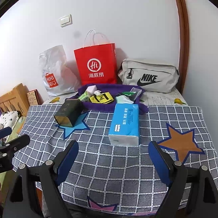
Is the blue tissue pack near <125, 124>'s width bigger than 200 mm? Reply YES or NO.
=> NO
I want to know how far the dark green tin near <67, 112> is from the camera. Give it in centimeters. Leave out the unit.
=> 37.8
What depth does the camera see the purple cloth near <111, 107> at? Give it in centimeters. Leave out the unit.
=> 43.3
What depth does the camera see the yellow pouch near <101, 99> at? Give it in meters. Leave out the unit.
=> 0.501
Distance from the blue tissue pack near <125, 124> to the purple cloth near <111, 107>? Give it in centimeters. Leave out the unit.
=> 14.5
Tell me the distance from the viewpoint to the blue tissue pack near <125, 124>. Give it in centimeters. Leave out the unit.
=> 30.9
